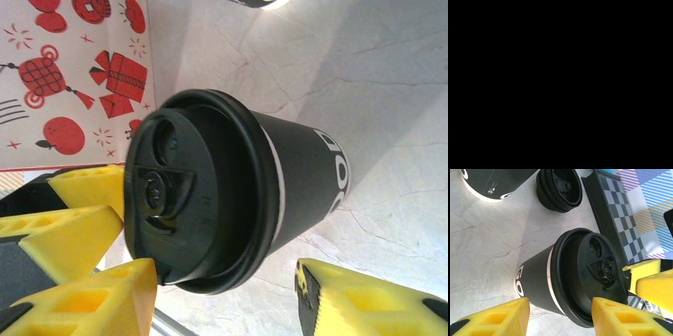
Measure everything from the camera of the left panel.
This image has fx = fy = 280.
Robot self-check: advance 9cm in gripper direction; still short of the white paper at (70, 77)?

yes

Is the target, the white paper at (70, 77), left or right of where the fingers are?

Left.

